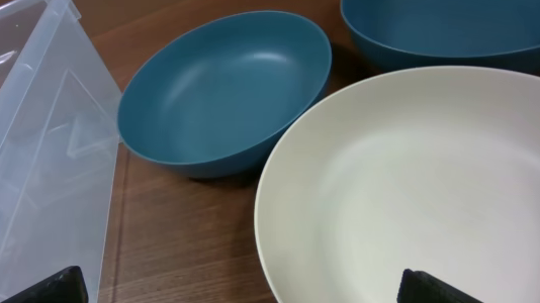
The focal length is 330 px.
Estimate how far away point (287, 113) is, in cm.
30.4
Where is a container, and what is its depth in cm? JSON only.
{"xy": [25, 92], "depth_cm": 20.6}
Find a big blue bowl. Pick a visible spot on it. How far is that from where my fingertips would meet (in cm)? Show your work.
Where the fingertips would meet: at (250, 283), depth ~ 9.5 cm
Big blue bowl: at (218, 93), depth ~ 34.9 cm
Ahead = object depth - fingertip depth = 34.9 - 9.5 = 25.4 cm
Right of the fingertips ~ -3.4 cm
Down from the fingertips ~ -10.9 cm
Total distance = sqrt(ahead**2 + right**2 + down**2) = sqrt(25.4**2 + (-3.4)**2 + (-10.9)**2) = 27.8 cm
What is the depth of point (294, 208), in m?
0.217
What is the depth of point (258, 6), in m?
0.461
